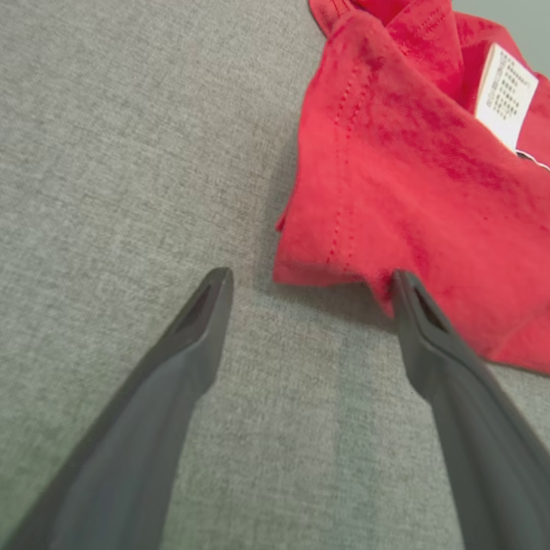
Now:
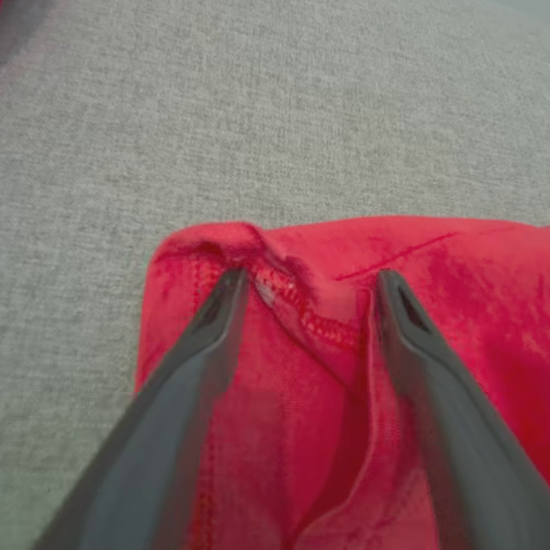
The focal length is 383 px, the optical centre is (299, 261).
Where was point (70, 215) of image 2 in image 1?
[263, 13]
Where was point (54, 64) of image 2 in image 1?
out of view
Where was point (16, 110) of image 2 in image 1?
out of view
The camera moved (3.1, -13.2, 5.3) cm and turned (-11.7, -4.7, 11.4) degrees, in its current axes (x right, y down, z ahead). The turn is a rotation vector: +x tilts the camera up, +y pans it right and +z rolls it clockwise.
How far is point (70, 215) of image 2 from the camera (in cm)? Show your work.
Same point in image 1: (263, 13)
Lens distortion: small
With the camera's turn undone = (263, 13) rotated by (11.7, 4.7, -11.4) degrees = (226, -101)
Disparity in y = -101 - 215 = -316 px
Pixels from centre = -101 - 261 = -362 px
Depth = (focal length × move down - pixels from centre × move ahead) / disparity = (383 × (-13.2) - (-362) × 5.3) / (-316) = (-5055.6 - (-1918.6)) / (-316) = -3137 / (-316) = 9.9 cm
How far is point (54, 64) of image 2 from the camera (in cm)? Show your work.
Same point in image 1: out of view, so can't triangulate
Estimated depth ≈ 11.4 cm
